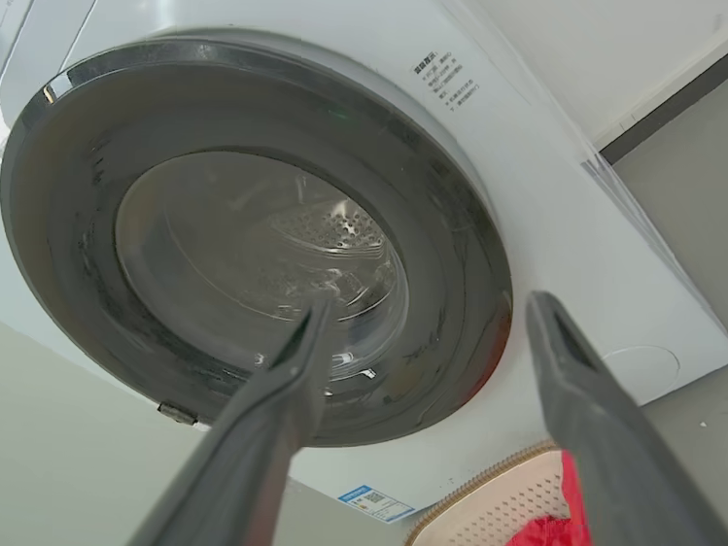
Q: Give me the range from the camera to the spot at column 242, row 223. Answer in centimeters. Answer in a sentence.
A: The distance between the camera and the spot at column 242, row 223 comes out to 54.0 cm.
Q: Based on this photo, what's the distance between the spot at column 488, row 71 and the spot at column 364, row 79, in centimeters? Answer in a sentence.
A: The straight-line distance between the spot at column 488, row 71 and the spot at column 364, row 79 is 9.7 cm.
Q: Between the spot at column 689, row 405 and the spot at column 364, row 79, which is further from where the shot was taken? Answer in a sentence.
A: For the spot at column 364, row 79 versus the spot at column 689, row 405, the deeper object is the spot at column 689, row 405.
Q: What's the straight distance from the spot at column 689, row 405 over to the spot at column 242, row 223, in centimeters? Answer in a sentence.
A: The direct distance between the spot at column 689, row 405 and the spot at column 242, row 223 works out to 58.6 cm.
Q: What's the distance between the spot at column 172, row 125 and the spot at column 491, row 251, in centimeters? Answer in a sentence.
A: The direct distance between the spot at column 172, row 125 and the spot at column 491, row 251 works out to 27.1 cm.
Q: what depth is the spot at column 172, row 125 at
Answer in centimeters. Answer in a sentence.
A: The depth of the spot at column 172, row 125 is 39.3 cm.
